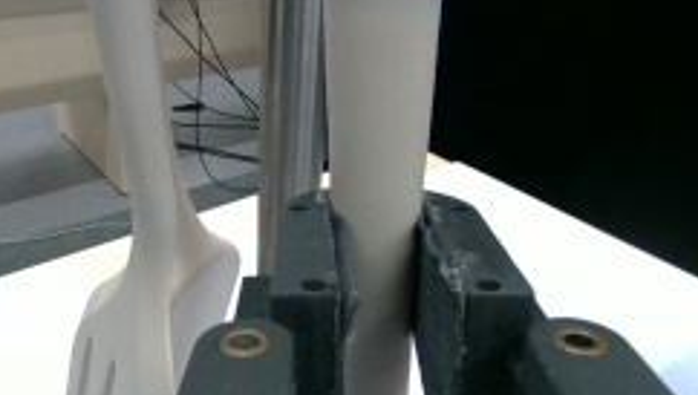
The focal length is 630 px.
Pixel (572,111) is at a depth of 4 ft.
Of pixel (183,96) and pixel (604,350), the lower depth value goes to pixel (604,350).
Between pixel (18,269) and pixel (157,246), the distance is 5 ft.
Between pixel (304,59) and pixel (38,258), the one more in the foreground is pixel (304,59).
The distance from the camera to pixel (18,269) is 5 ft.
